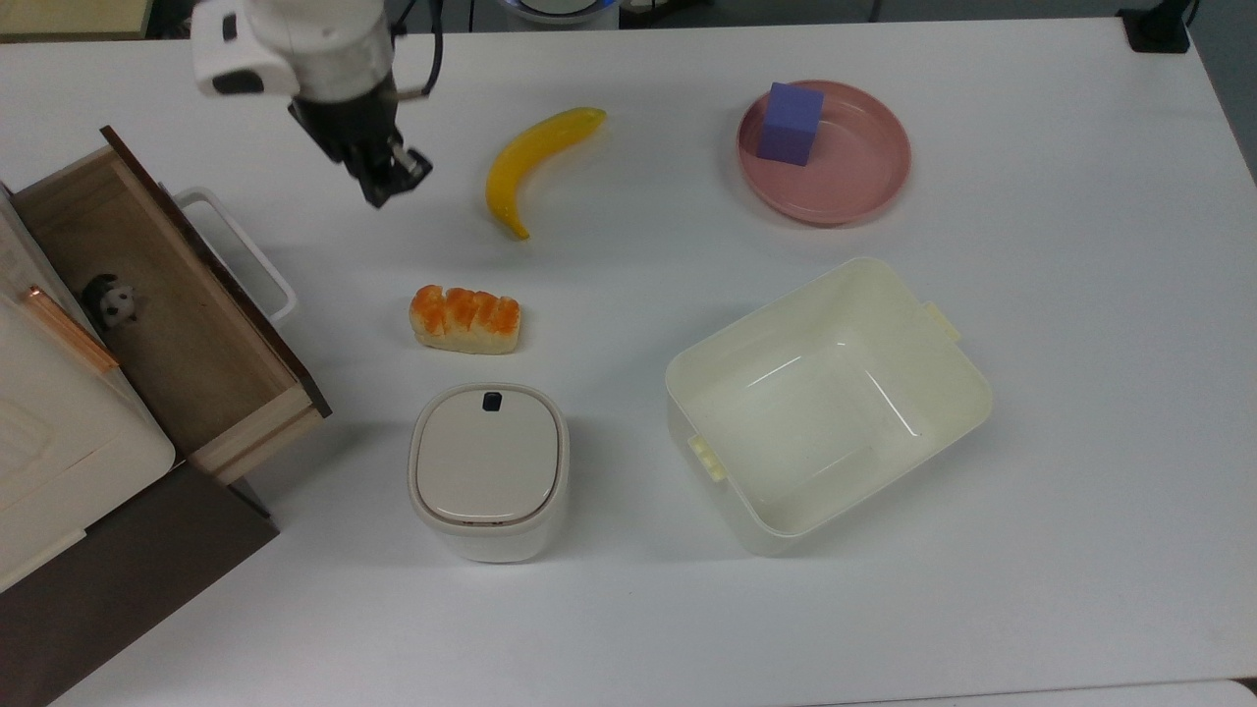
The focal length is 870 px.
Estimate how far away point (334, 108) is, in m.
0.605
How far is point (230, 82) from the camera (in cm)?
57.0
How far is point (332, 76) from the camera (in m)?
0.567
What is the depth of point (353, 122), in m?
0.623
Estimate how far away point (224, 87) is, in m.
0.573
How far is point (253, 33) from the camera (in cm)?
55.3
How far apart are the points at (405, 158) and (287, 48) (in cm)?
14.3
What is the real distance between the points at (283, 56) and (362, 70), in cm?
4.9
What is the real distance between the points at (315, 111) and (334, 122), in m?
0.015
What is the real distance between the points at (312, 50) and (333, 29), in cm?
1.9
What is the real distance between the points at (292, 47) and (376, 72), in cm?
6.1
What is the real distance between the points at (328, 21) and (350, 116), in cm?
9.4
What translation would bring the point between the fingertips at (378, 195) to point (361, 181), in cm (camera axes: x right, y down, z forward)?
-0.4, -0.6, -3.5
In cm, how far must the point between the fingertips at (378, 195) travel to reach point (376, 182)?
4.7
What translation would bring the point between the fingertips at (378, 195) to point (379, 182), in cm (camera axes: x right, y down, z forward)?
1.4, -0.3, -4.7
